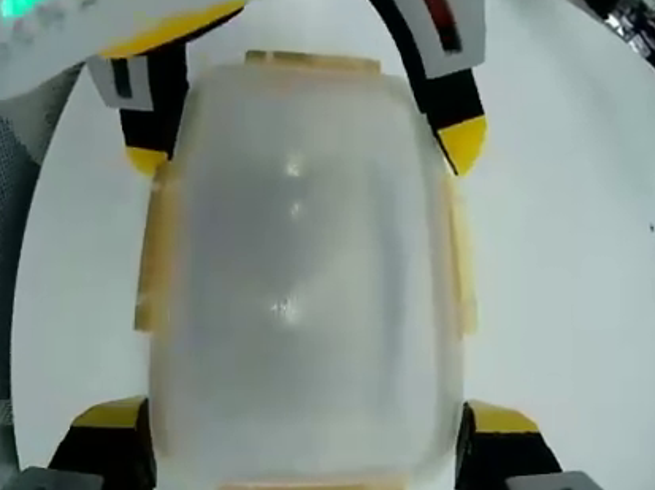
**How far does pixel (80, 122) lie from the point of view of this shot?
1: 7.4in
2: 15.1in
3: 30.8in
4: 62.5in**
1

**Pixel (67, 160) — depth?
1: 4.0in
2: 21.8in
3: 7.1in
4: 12.4in**
3

**I'd like to know how much farther pixel (501, 13) is than pixel (116, 300) from where the camera is.
1: 5.9in
2: 3.4in**
1

**Do you think pixel (252, 18) or pixel (132, 61) is closer to the camera?
1: pixel (252, 18)
2: pixel (132, 61)**
2

